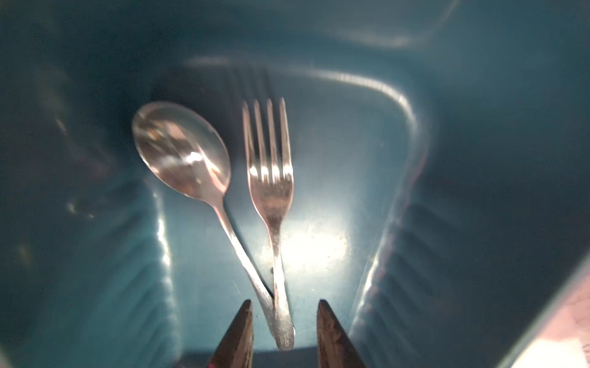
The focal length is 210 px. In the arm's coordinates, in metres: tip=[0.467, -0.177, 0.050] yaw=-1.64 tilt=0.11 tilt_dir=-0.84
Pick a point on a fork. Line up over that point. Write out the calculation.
Fork: pixel (269, 183)
Going straight down, the gripper lands at: (280, 256)
Gap right in the picture ≈ -0.005 m
Gap up in the picture ≈ 0.046 m
Picture right, in the arm's axes = (cos(yaw), sin(yaw)) = (cos(-1.64), sin(-1.64)) = (-0.069, -0.998)
Picture up, in the arm's axes = (-sin(yaw), cos(yaw)) = (0.998, -0.069)
Move = gap right × picture right + gap up × picture up = -0.005 × (-0.069, -0.998) + 0.046 × (0.998, -0.069) = (0.046, 0.002) m
Goal = tip + move = (0.467, -0.177) + (0.046, 0.002) = (0.513, -0.175) m
Distance to move = √(0.046² + 0.002²) = 0.046 m
Lined up to begin with (within 0.02 m)? 0.046 ≥ 0.02, so no
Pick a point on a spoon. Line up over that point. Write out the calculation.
Spoon: pixel (181, 147)
Going straight down, the gripper lands at: (280, 256)
Gap right in the picture ≈ -0.042 m
Gap up in the picture ≈ 0.065 m
Picture right, in the arm's axes = (cos(yaw), sin(yaw)) = (cos(-1.64), sin(-1.64)) = (-0.069, -0.998)
Picture up, in the arm's axes = (-sin(yaw), cos(yaw)) = (0.998, -0.069)
Move = gap right × picture right + gap up × picture up = -0.042 × (-0.069, -0.998) + 0.065 × (0.998, -0.069) = (0.068, 0.037) m
Goal = tip + move = (0.467, -0.177) + (0.068, 0.037) = (0.535, -0.140) m
Distance to move = √(0.068² + 0.037²) = 0.077 m
Lined up to begin with (within 0.02 m)? 0.077 ≥ 0.02, so no
